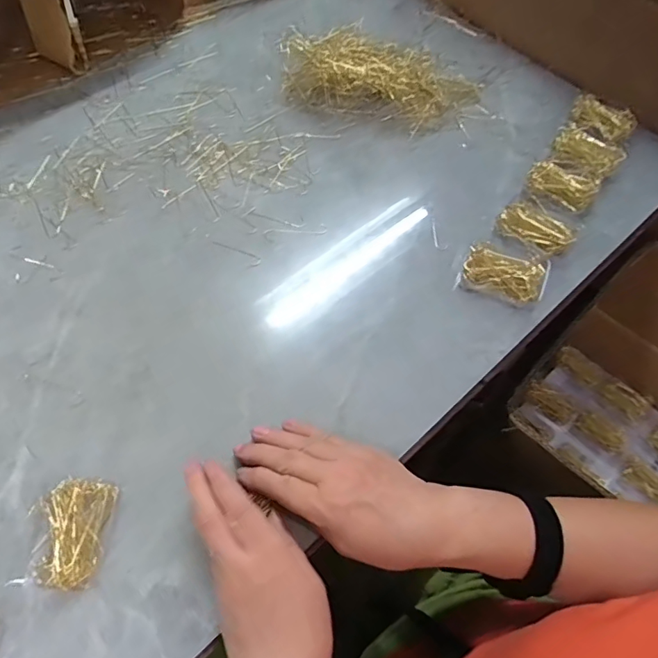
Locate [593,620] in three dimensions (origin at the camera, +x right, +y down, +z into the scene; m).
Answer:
(0.149, 0.164, 0.274)

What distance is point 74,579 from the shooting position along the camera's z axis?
0.333 m

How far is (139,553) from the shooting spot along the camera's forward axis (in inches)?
13.83

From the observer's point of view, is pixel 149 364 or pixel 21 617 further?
pixel 149 364

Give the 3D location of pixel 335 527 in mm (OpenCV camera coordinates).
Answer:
(5, 134, 327)

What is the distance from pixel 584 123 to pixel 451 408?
40.8 centimetres

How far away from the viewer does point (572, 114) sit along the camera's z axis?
0.608m

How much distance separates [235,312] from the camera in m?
0.447

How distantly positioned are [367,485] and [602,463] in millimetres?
548

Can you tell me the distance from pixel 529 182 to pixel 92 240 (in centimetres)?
46.9

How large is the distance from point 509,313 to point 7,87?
25.10 inches

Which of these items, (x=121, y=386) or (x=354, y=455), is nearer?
(x=354, y=455)

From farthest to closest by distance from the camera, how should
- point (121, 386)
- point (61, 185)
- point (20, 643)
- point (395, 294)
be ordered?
point (61, 185) → point (395, 294) → point (121, 386) → point (20, 643)

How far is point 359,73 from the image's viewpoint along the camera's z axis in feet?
1.804

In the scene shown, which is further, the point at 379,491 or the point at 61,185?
the point at 61,185

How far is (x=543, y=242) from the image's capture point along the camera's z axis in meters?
0.500

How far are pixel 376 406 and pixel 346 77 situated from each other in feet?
1.254

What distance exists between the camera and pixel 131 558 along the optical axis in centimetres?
34.9

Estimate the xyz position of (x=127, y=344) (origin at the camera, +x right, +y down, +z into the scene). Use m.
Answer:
(-0.179, 0.014, 0.430)

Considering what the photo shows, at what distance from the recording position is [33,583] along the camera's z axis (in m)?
0.338

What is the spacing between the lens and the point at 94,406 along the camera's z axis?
404 mm

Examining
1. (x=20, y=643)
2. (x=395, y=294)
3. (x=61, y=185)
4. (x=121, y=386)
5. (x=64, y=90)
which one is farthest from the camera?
(x=64, y=90)

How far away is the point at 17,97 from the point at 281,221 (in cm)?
37.1
